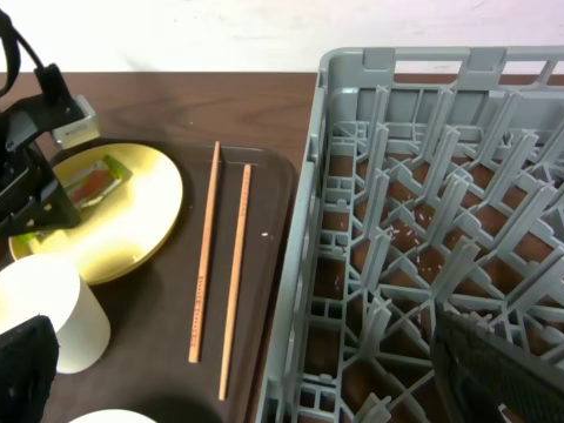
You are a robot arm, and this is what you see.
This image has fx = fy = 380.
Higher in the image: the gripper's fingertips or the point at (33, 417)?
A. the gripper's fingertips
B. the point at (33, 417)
A
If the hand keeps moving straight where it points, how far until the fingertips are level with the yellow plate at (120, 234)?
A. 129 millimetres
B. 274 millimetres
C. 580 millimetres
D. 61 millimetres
B
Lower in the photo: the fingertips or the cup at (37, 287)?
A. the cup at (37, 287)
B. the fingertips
B
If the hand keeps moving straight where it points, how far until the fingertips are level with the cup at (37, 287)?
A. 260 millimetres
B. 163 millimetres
B
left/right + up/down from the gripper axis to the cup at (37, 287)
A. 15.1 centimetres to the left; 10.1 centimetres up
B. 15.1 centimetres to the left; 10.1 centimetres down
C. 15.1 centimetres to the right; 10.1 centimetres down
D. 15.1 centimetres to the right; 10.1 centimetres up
B
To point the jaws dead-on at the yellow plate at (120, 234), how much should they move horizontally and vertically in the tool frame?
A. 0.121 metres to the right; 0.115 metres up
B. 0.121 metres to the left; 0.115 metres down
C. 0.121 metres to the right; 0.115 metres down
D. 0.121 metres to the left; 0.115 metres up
B
